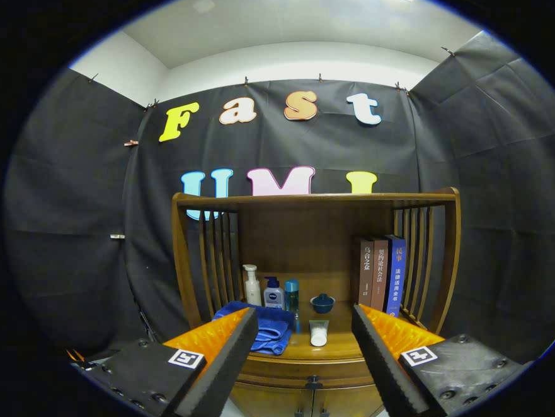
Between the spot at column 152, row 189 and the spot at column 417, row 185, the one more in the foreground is the spot at column 417, row 185.
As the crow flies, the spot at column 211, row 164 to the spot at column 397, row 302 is 44.7 in.
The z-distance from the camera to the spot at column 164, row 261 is 41.8 in.
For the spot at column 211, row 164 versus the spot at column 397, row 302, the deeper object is the spot at column 211, row 164.
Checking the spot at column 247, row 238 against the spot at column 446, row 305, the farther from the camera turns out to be the spot at column 247, row 238.
